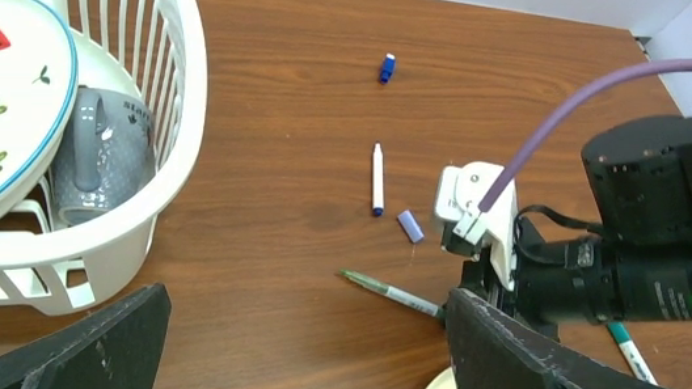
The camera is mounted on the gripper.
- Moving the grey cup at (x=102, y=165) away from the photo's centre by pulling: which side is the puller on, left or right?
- left
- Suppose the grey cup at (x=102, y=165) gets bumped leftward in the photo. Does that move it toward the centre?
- no
